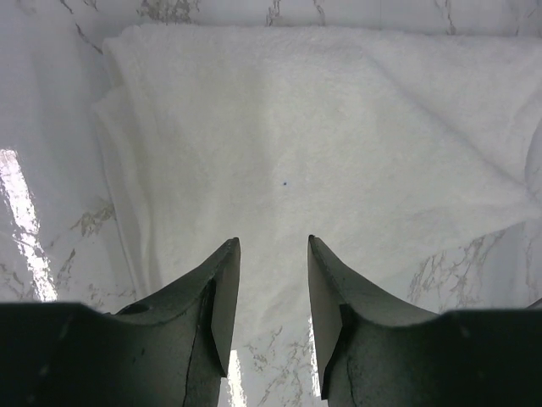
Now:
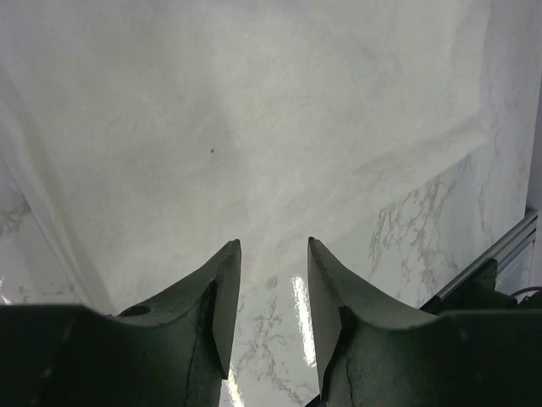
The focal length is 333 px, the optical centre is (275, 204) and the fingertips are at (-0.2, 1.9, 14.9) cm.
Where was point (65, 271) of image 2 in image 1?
[132, 276]
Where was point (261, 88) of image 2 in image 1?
[337, 130]
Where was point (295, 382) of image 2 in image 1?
out of view
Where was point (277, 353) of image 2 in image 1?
[305, 382]
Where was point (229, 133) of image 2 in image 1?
[302, 168]
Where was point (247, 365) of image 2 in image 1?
[276, 389]
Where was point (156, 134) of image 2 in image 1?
[242, 164]
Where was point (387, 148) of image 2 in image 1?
[442, 201]
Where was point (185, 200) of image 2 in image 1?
[251, 227]
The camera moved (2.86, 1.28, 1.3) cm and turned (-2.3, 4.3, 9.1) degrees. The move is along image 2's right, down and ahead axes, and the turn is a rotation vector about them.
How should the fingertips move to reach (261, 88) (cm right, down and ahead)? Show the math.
Same point in image 1: (337, 130)
Lens distortion: small
Corrected for the turn = (337, 130) rotated by (2.3, -4.3, -9.1) degrees = (299, 110)
Shift in x = 299 - 261 = 38 px
Pixels from centre = 299 - 275 = 24 px
Depth = (focal length · move right - pixels from centre · move ahead) / shift = (333 · 2.86 - 24 · 1.3) / 38 = (952.38 - 31.2) / 38 = 921.18 / 38 = 24.2 cm
Right of the camera = (x - centre x) · depth / focal length = (261 - 275) · 24.2 / 333 = -1.0 cm
Down from the camera = (y - centre y) · depth / focal length = (88 - 204) · 24.2 / 333 = -8.4 cm
From the fingertips = (right, down, depth) - fingertips = (-1.0, -8.4, 24.2) - (-0.2, 1.9, 14.9) = (-0.8, -10.3, 9.3) cm
Between the fingers? no
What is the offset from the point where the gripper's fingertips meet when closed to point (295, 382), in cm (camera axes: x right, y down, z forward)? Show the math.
Same point in image 1: out of view, so can't triangulate
Depth ≈ 34.1 cm
Right of the camera ≈ 2.0 cm
Down from the camera ≈ 18.4 cm
From the fingertips = (right, down, depth) - fingertips = (2.0, 18.4, 34.1) - (-0.2, 1.9, 14.9) = (2.2, 16.5, 19.2) cm
Between the fingers? no
